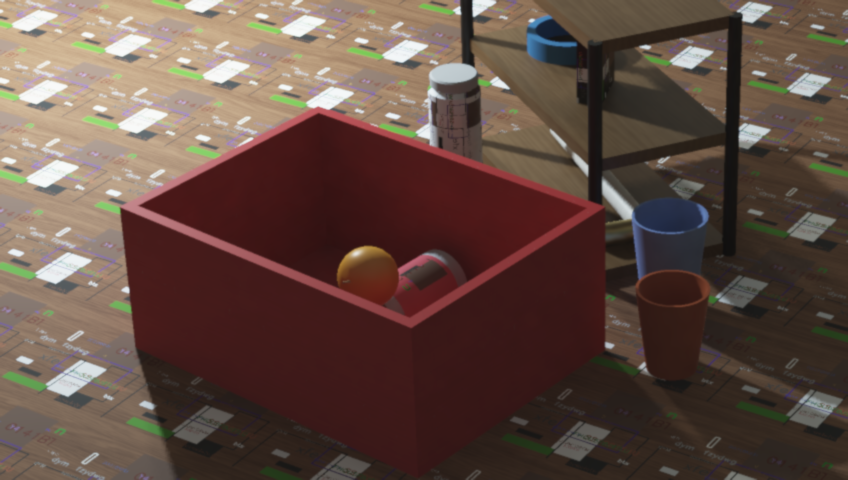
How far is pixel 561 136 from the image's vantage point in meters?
2.61

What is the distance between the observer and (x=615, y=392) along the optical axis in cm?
241.3

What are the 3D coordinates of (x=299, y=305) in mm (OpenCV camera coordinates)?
(-121, 64, 2309)

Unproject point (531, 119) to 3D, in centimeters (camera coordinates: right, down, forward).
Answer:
(13.5, -15.1, 297.6)

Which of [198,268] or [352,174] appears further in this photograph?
[352,174]

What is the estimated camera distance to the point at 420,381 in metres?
2.25

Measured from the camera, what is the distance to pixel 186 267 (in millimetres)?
2408

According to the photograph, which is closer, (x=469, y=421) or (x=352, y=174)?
(x=469, y=421)

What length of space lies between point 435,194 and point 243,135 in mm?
488

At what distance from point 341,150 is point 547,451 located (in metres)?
0.48

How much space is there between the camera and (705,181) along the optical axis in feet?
9.22

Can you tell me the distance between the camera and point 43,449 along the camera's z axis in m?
2.36

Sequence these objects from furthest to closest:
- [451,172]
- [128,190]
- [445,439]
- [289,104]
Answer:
[289,104] → [128,190] → [451,172] → [445,439]

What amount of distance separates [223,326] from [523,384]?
12.20 inches

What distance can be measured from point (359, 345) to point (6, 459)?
0.38m

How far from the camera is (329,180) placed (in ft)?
8.72

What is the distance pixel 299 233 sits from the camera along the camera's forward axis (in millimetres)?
2660
